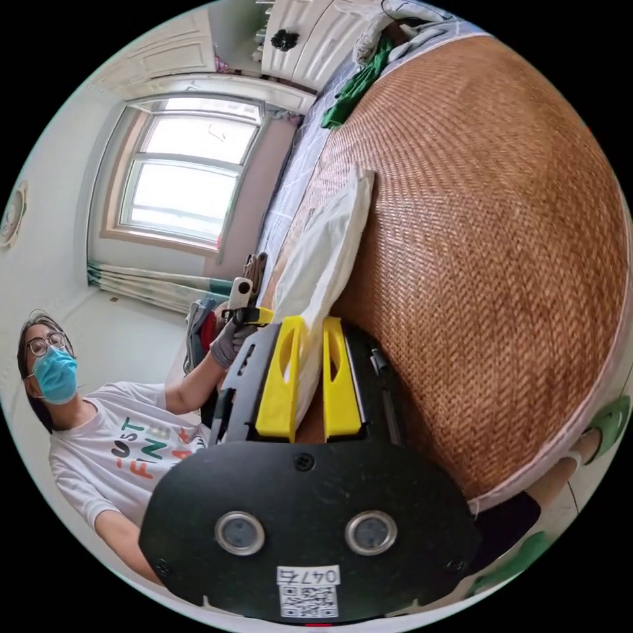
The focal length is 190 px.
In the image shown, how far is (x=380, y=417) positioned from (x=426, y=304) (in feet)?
0.166

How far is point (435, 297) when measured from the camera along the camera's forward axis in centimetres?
6.8

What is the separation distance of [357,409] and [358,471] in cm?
2.6

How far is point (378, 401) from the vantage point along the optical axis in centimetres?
6.9

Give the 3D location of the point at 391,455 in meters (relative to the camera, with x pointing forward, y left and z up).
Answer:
(0.045, -0.023, -0.040)

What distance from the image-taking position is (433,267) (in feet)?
0.227

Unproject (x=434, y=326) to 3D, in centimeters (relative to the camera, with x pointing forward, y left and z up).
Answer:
(6.7, -4.9, -0.1)

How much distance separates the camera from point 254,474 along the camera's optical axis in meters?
0.041

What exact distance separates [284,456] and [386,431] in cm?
3.8

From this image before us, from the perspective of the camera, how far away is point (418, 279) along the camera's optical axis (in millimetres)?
77

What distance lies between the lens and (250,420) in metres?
0.062

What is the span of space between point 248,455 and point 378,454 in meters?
0.039

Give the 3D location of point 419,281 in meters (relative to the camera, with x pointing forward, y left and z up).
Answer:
(0.077, -0.048, 0.019)

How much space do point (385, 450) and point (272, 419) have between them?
4.1cm

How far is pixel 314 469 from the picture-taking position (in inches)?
1.70

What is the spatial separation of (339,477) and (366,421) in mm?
25

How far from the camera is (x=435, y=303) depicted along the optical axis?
67mm

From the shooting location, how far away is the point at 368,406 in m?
0.067
